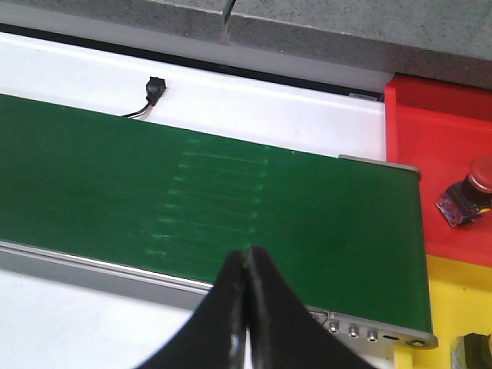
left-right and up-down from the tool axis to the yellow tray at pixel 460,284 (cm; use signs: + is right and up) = (20.2, -15.5)
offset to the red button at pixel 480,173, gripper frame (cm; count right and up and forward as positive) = (21.6, -5.2, 23.7)
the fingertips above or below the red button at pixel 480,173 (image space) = below
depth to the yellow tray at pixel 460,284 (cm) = 36.5
